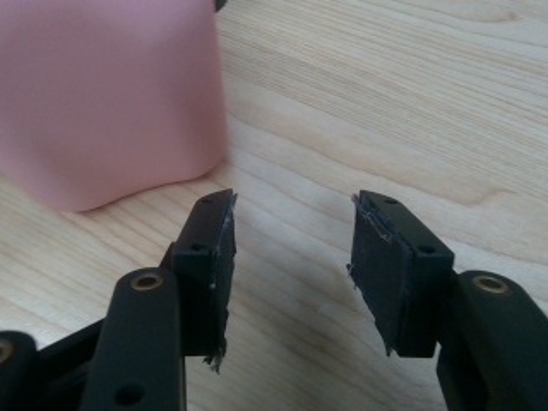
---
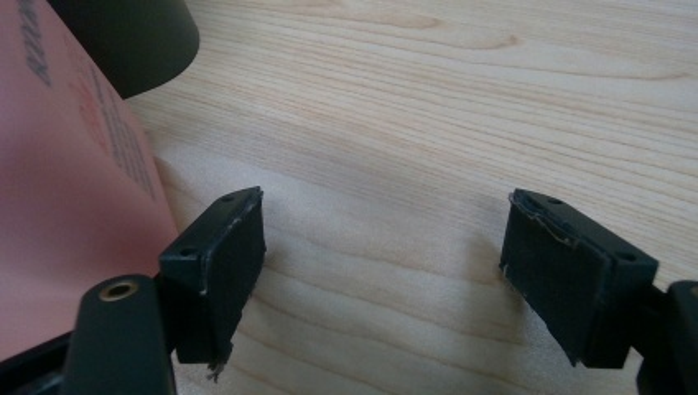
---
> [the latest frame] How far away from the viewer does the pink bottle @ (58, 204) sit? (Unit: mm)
63 mm
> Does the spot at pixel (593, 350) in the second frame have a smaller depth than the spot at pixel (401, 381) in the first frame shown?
Yes
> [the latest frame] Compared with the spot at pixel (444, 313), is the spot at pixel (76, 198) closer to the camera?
Yes
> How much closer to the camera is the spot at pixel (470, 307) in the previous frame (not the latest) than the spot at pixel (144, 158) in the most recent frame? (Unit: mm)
32 mm
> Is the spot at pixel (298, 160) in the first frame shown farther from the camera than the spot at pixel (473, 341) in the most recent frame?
Yes
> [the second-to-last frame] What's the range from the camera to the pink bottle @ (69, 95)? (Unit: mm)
83 mm
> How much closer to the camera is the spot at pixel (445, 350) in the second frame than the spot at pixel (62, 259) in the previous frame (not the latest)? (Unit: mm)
22 mm
